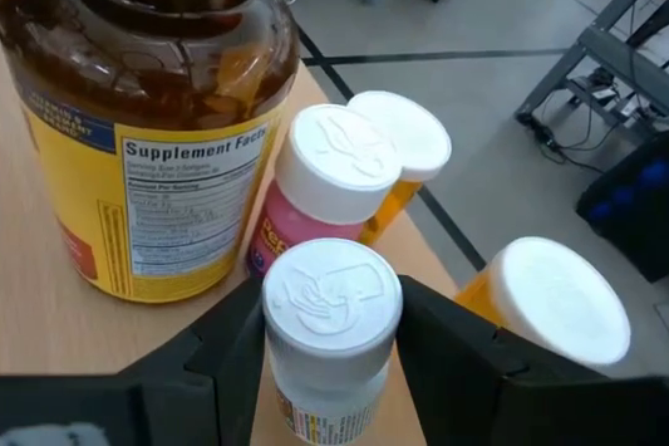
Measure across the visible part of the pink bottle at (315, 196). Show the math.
Actual span ≈ 3.3 cm
Edge pixels: (275, 179), (367, 219)
Span in the image = √((367 - 275)² + (219 - 179)²) = 100 px
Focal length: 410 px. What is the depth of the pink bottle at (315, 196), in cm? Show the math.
Depth = focal length · actual span / span in the image = 410 · 3.3 / 100 = 13.5 cm
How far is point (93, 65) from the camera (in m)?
0.081
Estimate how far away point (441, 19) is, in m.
2.872
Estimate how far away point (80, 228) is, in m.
0.124
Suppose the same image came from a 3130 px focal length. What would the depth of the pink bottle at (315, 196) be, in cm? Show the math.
Depth = focal length · actual span / span in the image = 3130 · 3.3 / 100 = 103.3 cm
